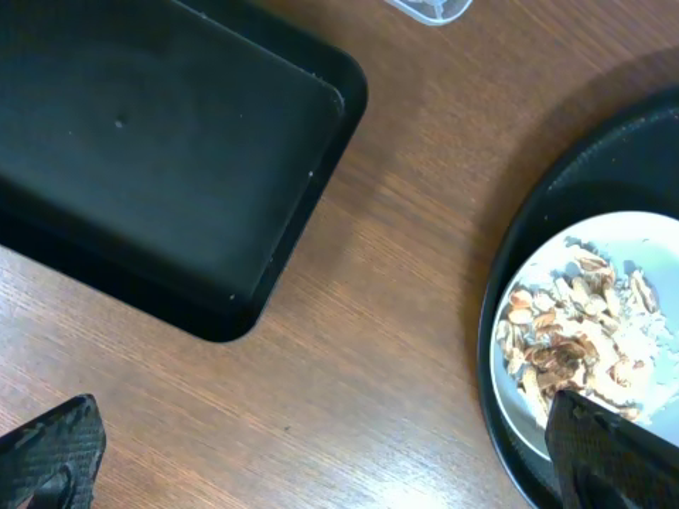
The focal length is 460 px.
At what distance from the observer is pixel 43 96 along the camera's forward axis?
291 millimetres

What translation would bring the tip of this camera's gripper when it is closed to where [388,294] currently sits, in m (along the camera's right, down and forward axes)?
(0.037, -0.006, 0.230)

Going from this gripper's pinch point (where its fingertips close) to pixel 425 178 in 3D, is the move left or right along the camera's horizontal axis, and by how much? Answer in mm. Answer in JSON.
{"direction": "right", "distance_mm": 62}

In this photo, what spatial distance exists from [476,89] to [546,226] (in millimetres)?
108

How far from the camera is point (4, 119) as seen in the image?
290 millimetres

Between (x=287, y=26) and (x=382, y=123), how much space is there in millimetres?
87

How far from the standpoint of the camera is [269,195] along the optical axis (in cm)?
31.0

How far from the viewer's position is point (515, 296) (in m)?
0.323

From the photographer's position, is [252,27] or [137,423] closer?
[252,27]

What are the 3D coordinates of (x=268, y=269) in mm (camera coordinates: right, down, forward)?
(-49, 10, 314)

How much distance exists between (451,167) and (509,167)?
0.137 ft

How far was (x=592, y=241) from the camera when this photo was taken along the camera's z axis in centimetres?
32.6

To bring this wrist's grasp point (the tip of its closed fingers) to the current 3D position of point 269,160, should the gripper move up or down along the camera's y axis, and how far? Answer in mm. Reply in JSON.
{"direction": "up", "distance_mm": 97}

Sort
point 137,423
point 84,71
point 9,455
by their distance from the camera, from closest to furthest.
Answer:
point 9,455 < point 84,71 < point 137,423

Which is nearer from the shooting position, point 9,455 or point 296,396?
point 9,455

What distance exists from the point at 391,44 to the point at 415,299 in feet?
0.572

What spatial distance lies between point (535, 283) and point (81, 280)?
0.991 feet

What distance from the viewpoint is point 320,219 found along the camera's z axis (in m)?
0.316

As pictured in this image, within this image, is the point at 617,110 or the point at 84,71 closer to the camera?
the point at 84,71

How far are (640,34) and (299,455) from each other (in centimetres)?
38.4

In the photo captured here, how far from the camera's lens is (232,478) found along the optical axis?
1.082ft

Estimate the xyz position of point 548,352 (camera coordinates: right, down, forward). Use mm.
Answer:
(147, 69, 325)

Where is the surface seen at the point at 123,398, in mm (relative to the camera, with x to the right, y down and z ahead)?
(-151, 101, 316)

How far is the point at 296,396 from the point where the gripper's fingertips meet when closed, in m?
0.243

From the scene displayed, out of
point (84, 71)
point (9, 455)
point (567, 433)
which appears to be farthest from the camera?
point (84, 71)

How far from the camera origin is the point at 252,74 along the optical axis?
0.984 feet

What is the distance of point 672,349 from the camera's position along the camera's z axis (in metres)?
0.340
